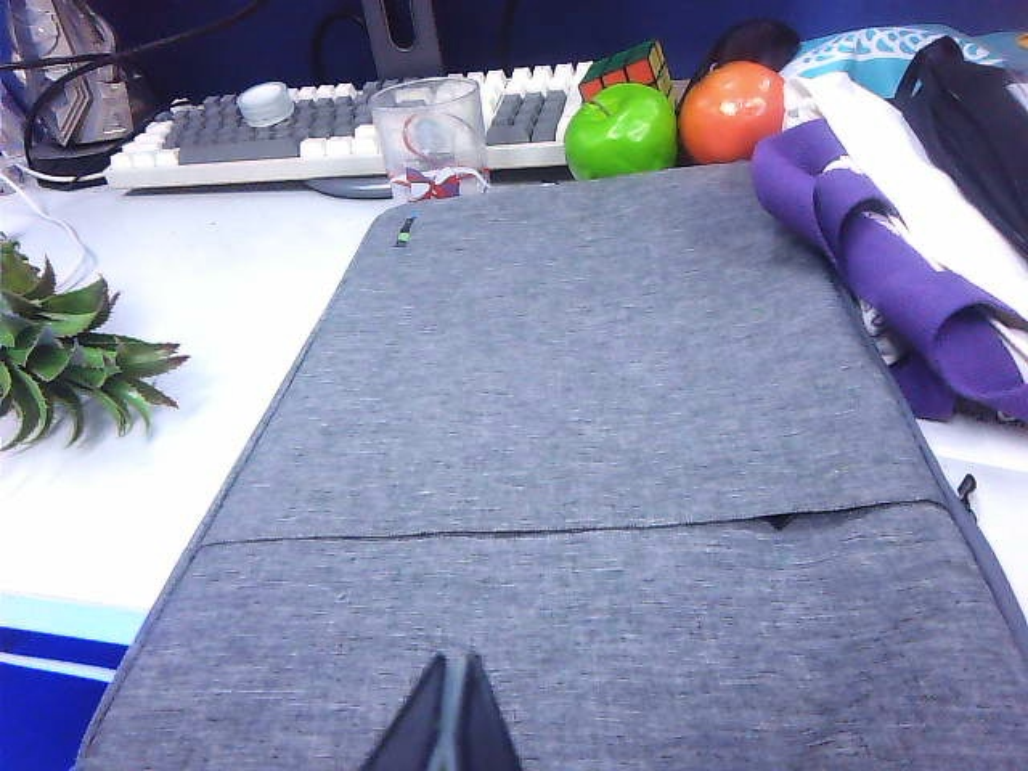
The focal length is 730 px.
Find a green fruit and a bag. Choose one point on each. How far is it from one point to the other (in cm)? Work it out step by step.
Green fruit: pixel (622, 130), depth ≈ 51.0 cm
Bag: pixel (595, 418), depth ≈ 32.0 cm
Difference across the image ≈ 19.5 cm
Depth difference = 51.0 − 32.0 = 19.0 cm
Distance = √(difference across the image² + depth difference²) = √(19.5² + 19.0²) = 27.2 cm
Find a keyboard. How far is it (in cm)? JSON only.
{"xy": [323, 130], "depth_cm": 65.8}
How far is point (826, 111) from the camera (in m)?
0.446
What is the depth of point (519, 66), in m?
0.718
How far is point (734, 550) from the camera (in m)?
0.256
